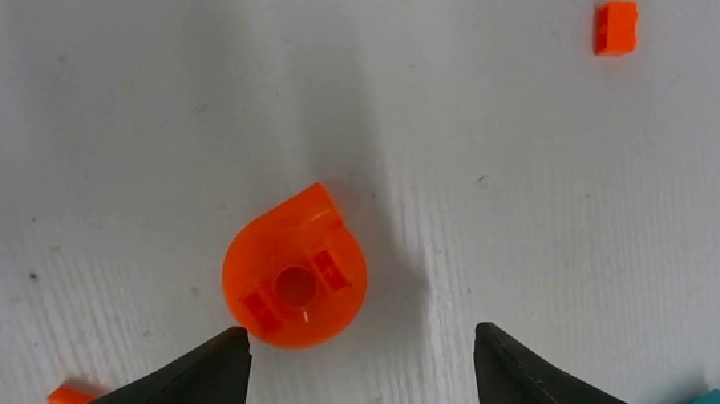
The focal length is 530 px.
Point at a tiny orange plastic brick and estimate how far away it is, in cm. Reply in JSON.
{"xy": [614, 15], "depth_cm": 17.2}
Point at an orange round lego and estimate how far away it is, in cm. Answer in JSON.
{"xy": [292, 279], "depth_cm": 16.5}
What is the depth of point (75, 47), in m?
0.153
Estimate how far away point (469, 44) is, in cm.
17.1
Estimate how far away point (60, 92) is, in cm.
15.4
